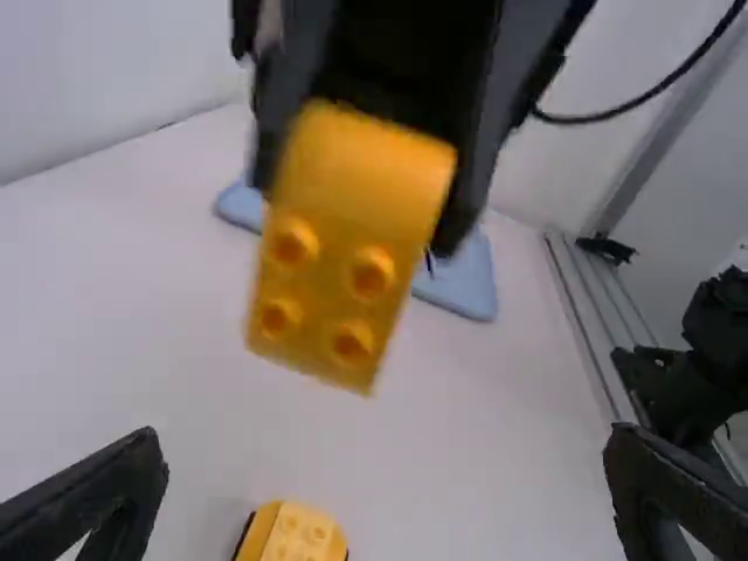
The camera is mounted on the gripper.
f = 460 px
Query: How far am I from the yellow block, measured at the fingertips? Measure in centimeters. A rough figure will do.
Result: 4
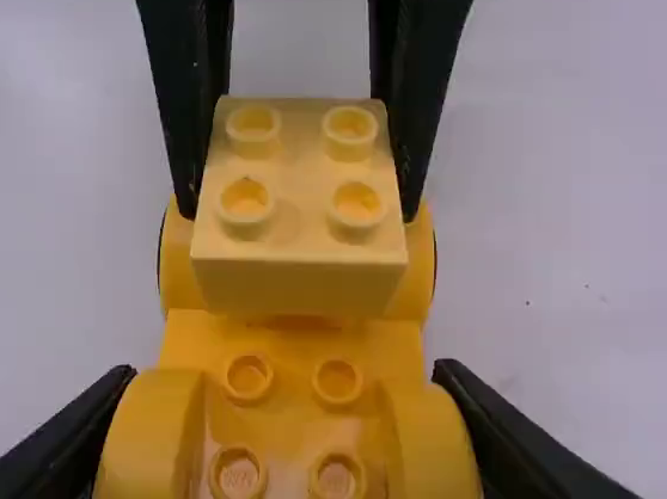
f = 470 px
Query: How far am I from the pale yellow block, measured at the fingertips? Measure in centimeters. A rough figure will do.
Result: 4
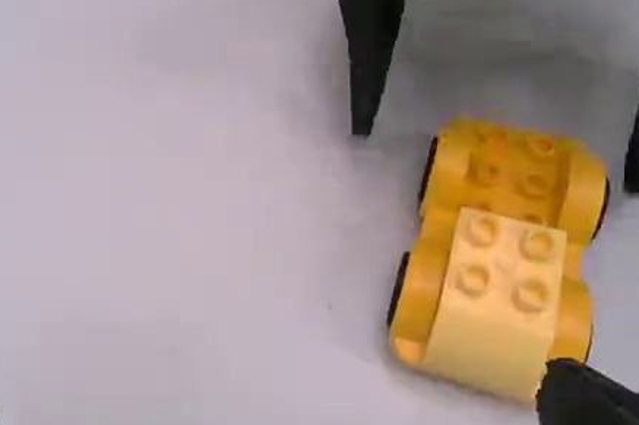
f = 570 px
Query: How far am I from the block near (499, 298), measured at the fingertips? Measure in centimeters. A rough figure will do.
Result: 10
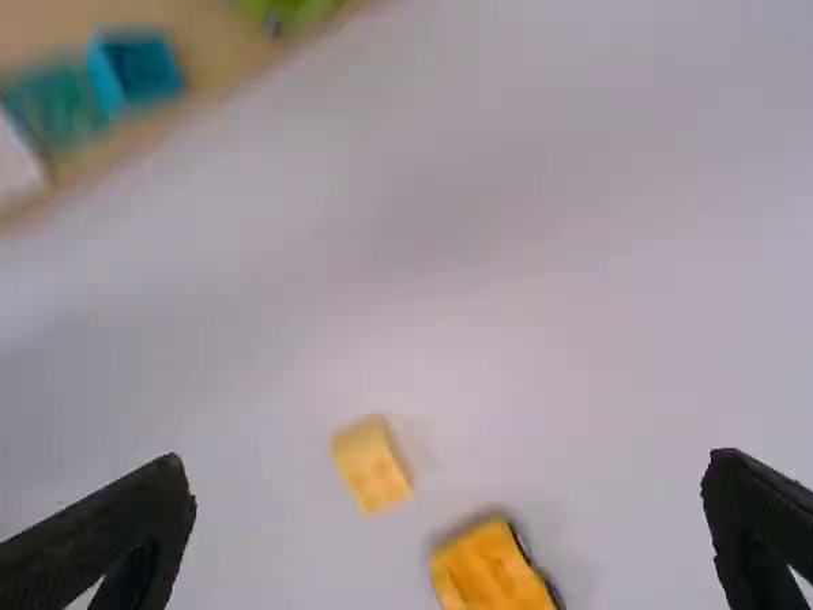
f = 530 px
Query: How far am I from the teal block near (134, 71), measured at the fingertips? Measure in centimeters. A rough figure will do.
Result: 26
